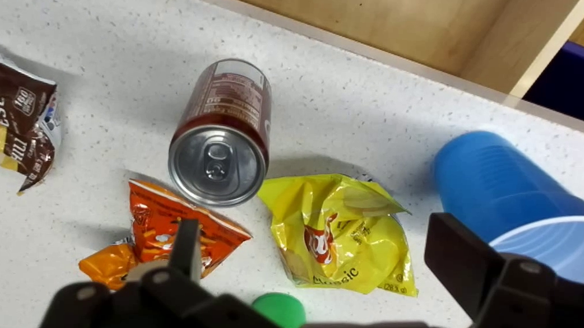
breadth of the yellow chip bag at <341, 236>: 0.109 meters.
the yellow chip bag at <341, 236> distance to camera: 0.345 meters.
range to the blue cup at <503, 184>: 0.258 meters.
